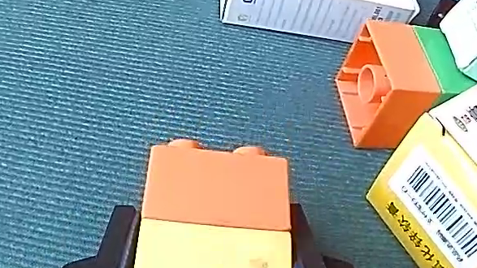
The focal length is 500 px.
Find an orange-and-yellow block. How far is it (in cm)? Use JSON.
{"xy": [212, 258], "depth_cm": 9.3}
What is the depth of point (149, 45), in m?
0.179
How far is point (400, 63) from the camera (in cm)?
14.6
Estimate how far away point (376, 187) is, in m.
0.137
